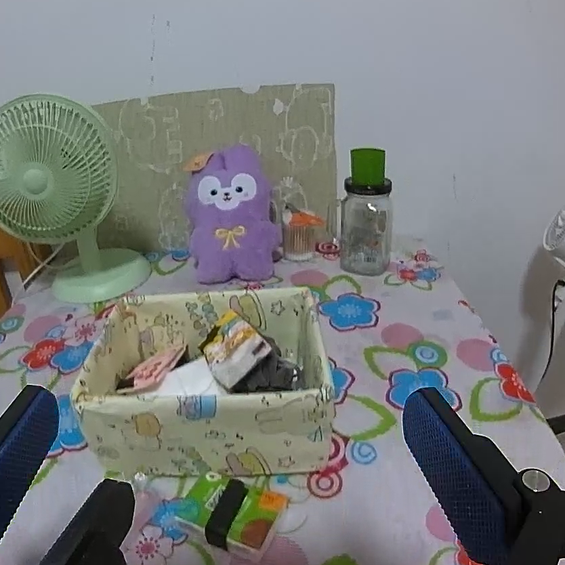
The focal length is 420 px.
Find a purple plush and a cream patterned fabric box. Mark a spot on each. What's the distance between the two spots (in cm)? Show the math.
Purple plush: at (234, 221), depth ≈ 61.6 cm
Cream patterned fabric box: at (206, 434), depth ≈ 29.2 cm
Difference in the image plane ≈ 19.6 cm
Depth difference = 61.6 − 29.2 = 32.4 cm
Distance = √(difference in the image plane² + depth difference²) = √(19.6² + 32.4²) = 37.9 cm
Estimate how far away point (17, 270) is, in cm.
77.4
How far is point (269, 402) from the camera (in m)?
0.275
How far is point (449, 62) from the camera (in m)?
0.583
